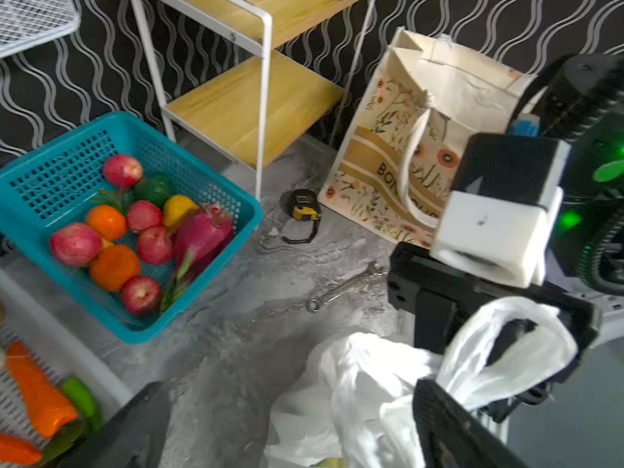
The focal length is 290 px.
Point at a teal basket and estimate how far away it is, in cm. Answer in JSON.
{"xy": [35, 196], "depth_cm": 47.3}
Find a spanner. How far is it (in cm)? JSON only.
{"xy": [317, 302], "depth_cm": 51.6}
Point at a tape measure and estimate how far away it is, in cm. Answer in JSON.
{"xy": [302, 203], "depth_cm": 59.0}
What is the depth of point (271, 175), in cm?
65.9
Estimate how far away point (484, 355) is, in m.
0.132
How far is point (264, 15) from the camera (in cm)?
27.5
